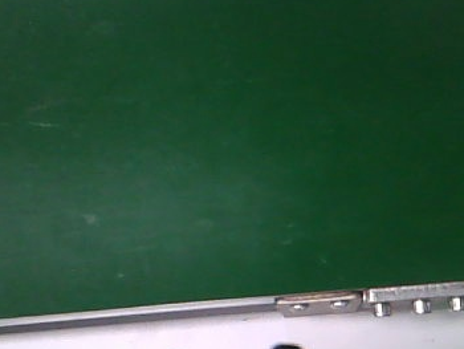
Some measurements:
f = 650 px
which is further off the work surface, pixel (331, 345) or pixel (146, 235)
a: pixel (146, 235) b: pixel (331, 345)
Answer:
a
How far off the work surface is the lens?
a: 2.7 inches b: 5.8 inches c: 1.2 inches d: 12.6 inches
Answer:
d
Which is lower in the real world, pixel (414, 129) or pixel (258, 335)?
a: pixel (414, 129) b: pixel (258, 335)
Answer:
b
